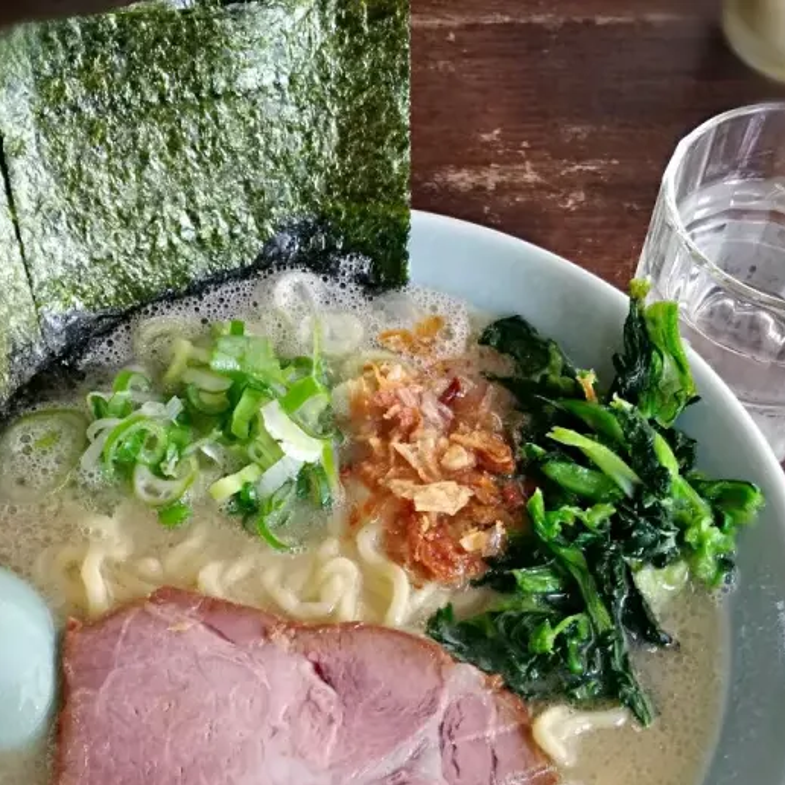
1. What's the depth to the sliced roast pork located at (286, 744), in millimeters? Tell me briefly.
The sliced roast pork located at (286, 744) has a depth from the camera of 316 millimeters.
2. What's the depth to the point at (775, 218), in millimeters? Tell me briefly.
The point at (775, 218) has a depth from the camera of 389 millimeters.
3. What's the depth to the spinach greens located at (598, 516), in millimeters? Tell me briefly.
The spinach greens located at (598, 516) has a depth from the camera of 328 millimeters.
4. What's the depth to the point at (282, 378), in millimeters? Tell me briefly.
The point at (282, 378) has a depth from the camera of 353 millimeters.
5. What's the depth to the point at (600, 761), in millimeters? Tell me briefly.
The point at (600, 761) has a depth from the camera of 317 millimeters.
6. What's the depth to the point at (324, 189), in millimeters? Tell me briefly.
The point at (324, 189) has a depth from the camera of 363 millimeters.
